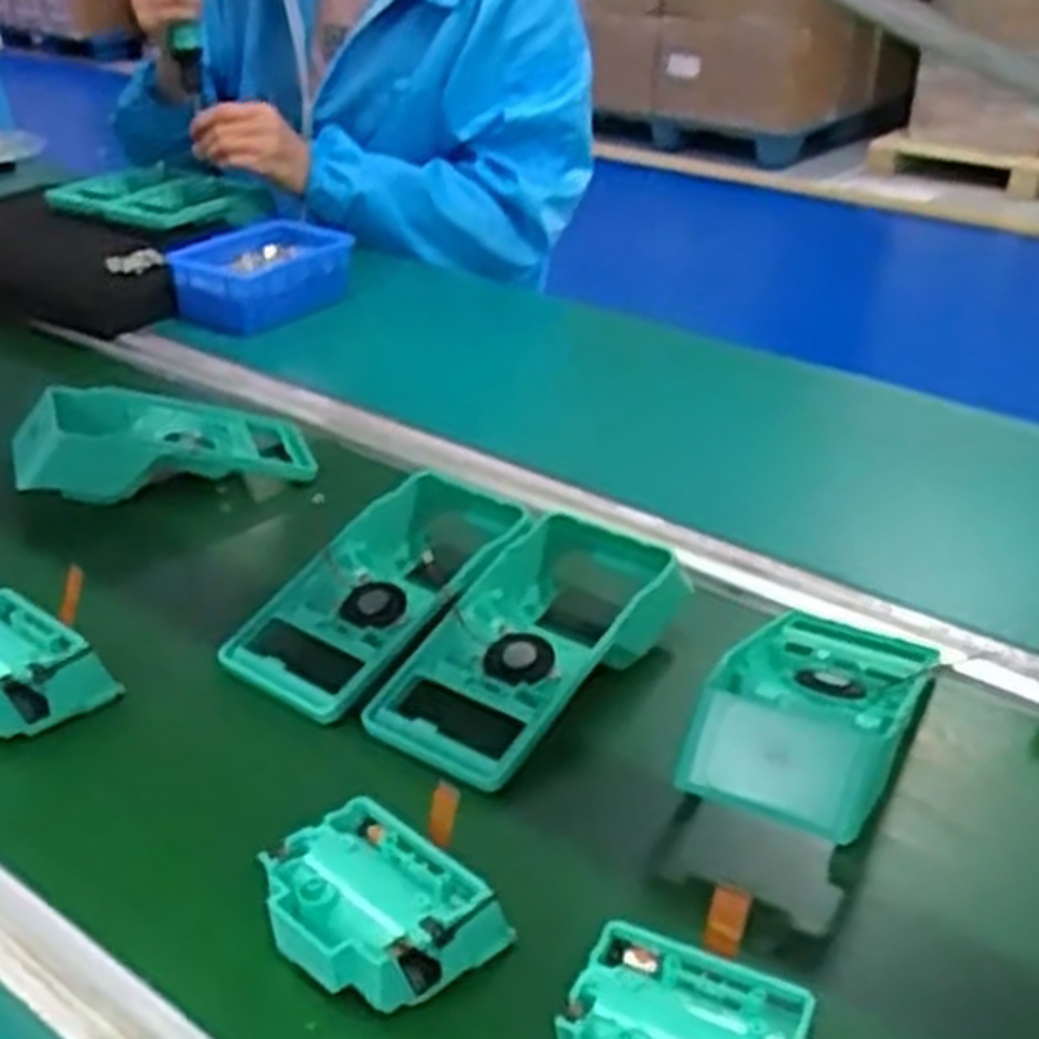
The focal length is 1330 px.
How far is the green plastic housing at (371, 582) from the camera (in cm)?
70.9
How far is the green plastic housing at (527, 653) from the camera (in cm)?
66.2
